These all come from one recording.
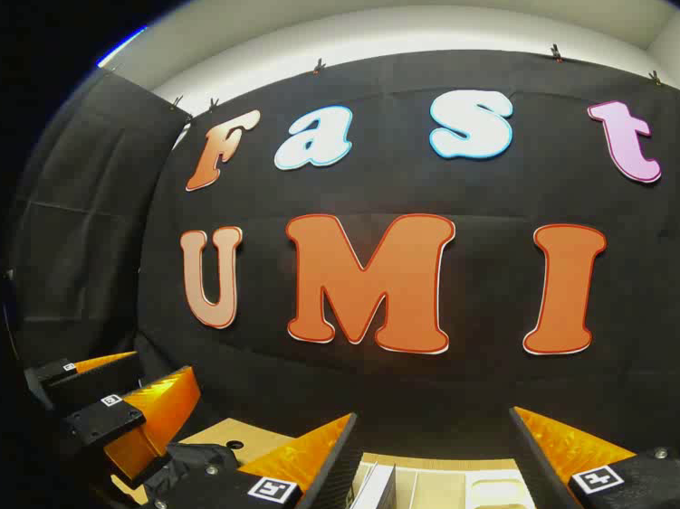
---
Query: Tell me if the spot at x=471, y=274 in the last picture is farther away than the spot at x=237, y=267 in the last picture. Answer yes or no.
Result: no
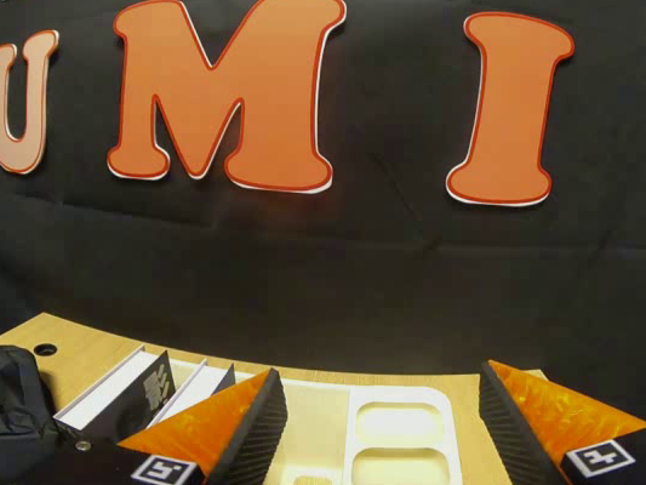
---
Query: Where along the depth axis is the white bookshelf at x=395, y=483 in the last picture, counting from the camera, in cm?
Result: Its depth is about 25.4 cm.
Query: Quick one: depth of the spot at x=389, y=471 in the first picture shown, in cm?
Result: Depth: 29.8 cm.
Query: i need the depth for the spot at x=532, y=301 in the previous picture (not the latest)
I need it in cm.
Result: 46.3 cm from the camera.
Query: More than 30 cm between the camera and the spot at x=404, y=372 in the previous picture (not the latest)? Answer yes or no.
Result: yes
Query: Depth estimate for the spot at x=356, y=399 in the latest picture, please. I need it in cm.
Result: It's about 34.8 cm away.
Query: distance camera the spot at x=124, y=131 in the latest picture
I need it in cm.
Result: The depth is 51.1 cm.
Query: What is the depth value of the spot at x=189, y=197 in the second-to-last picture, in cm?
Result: 83.4 cm or so.
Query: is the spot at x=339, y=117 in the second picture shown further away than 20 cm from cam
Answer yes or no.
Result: yes
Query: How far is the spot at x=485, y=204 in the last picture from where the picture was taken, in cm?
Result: The camera is 51.3 cm from the spot at x=485, y=204 in the last picture.
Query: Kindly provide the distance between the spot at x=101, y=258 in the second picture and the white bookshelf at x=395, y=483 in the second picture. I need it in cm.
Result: ~61.2 cm
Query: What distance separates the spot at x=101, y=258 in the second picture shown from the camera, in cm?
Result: That's 62.6 cm.
